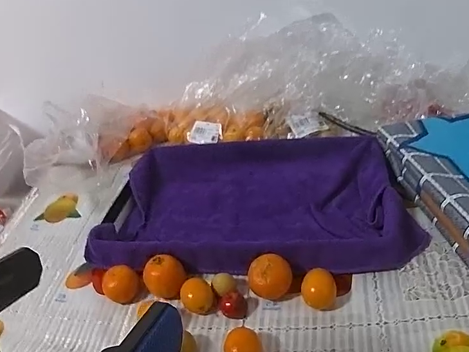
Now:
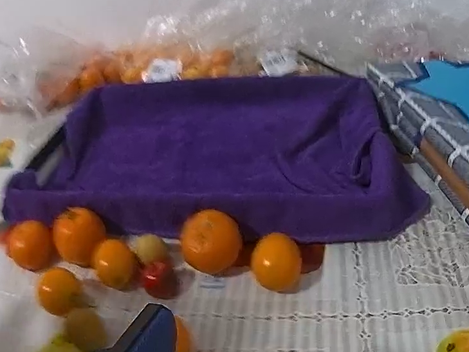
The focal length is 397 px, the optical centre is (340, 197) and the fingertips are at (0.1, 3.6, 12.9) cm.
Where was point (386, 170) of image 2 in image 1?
[394, 217]
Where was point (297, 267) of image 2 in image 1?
[334, 291]
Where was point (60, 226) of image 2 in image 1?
[149, 270]
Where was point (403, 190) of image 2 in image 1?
[408, 231]
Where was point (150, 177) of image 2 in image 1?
[211, 227]
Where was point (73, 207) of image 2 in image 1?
[157, 254]
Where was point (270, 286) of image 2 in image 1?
[315, 306]
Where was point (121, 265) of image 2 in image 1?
[202, 296]
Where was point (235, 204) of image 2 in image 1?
[286, 249]
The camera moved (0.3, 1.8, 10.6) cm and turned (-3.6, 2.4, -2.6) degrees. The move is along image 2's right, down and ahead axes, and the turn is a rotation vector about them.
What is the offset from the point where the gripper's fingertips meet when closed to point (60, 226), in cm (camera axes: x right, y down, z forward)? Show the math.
In image 1: (149, 270)
Lens distortion: too large to triangulate
Estimated depth ≈ 23.4 cm
Right of the camera ≈ -20.3 cm
Down from the camera ≈ 2.1 cm
Offset = (right, down, depth) - fingertips = (-20.3, 2.1, 23.4) - (0.1, 3.6, 12.9) = (-20.4, -1.5, 10.5) cm
Between the fingers? no
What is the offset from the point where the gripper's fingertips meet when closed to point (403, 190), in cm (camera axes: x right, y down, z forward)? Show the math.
In image 1: (408, 231)
Lens distortion: too large to triangulate
Estimated depth ≈ 30.3 cm
Right of the camera = (x - centre x) * depth / focal length = (403 - 340) * 30.3 / 397 = 4.8 cm
Down from the camera = (y - centre y) * depth / focal length = (190 - 197) * 30.3 / 397 = -0.5 cm
Offset = (right, down, depth) - fingertips = (4.8, -0.5, 30.3) - (0.1, 3.6, 12.9) = (4.7, -4.1, 17.4) cm
Between the fingers? no
